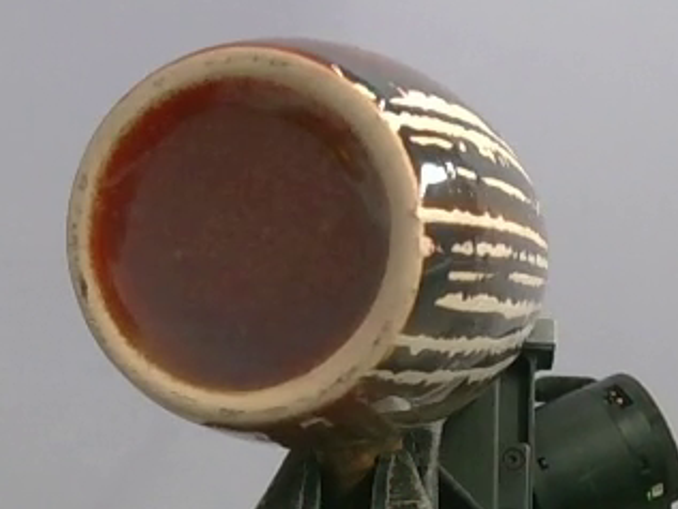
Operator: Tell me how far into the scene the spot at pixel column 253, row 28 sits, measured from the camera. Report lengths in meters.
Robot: It's roughly 0.642 meters from the lens.
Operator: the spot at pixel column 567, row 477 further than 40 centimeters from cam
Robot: no
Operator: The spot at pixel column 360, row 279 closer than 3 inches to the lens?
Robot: no
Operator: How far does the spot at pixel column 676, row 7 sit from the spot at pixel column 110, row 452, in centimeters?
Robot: The distance is about 57.1 centimeters.
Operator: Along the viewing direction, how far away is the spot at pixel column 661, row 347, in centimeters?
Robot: Roughly 67.7 centimeters.
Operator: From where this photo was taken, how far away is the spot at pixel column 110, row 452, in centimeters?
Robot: It's 71.0 centimeters away.
